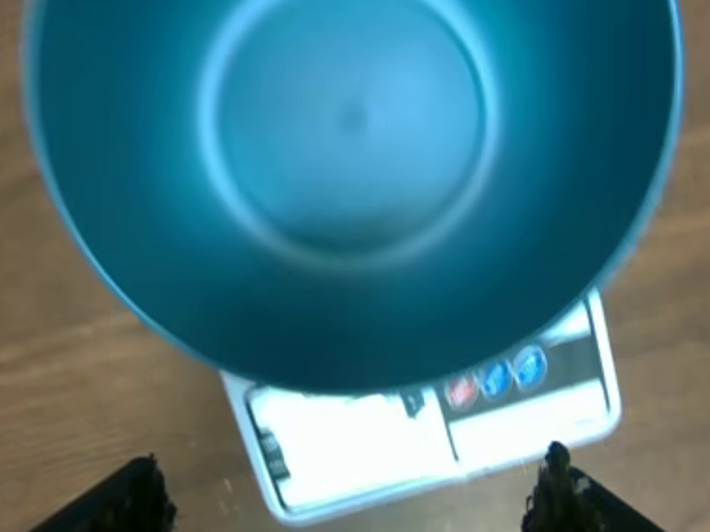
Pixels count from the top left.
(1) Check the distance from my fingertips to the bright blue bowl at <356, 124>. (Unit: millimetres)
Solution: 158 millimetres.
(2) If we only count the gripper's forward direction, how far is the white scale at <349, 453> from the fingertips in millimetres?
Solution: Around 122 millimetres forward.
(3) Lateral shift needed to align the end effector with the white scale at <349, 453> in millimetres?
Solution: 5 millimetres left.
